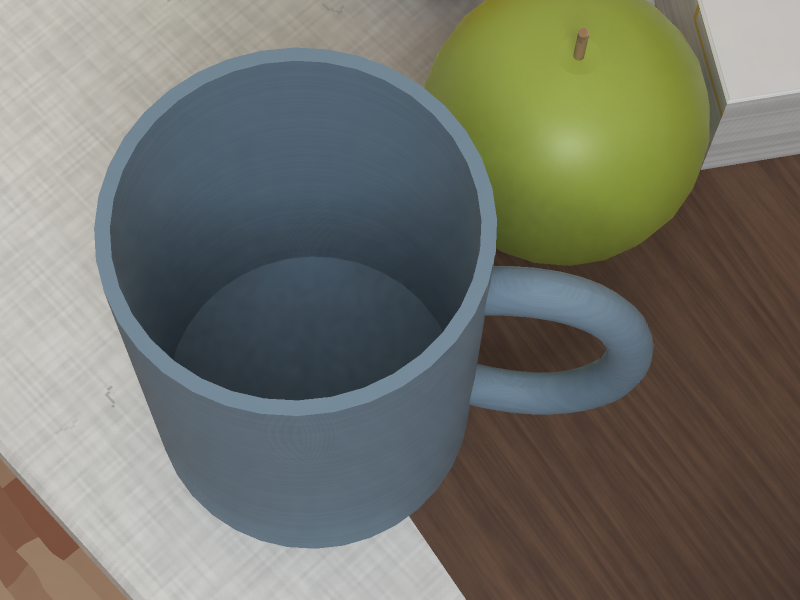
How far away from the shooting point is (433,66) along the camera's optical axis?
0.418 meters

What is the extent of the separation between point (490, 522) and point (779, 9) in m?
0.144

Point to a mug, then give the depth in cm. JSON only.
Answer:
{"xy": [323, 291], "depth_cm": 43.5}

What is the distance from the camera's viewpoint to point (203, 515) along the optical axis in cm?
41.8

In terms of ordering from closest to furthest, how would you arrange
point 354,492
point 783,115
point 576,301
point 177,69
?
point 576,301 → point 354,492 → point 783,115 → point 177,69

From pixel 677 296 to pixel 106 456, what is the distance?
148mm

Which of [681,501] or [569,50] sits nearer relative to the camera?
[569,50]

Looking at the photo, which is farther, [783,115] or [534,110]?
[783,115]

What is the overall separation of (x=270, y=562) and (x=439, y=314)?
7.2 centimetres

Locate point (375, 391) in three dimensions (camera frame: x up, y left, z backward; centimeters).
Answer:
(-1.7, 0.5, -32.0)

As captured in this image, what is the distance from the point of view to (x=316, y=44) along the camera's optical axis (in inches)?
18.34

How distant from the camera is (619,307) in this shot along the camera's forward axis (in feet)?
1.142

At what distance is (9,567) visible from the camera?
1.132m

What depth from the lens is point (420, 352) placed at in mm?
429

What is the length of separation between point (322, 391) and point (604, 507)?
2.91 inches

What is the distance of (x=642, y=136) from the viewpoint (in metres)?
0.392

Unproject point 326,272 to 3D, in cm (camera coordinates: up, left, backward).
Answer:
(0.7, 1.8, -43.7)

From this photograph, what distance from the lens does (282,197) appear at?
1.325ft
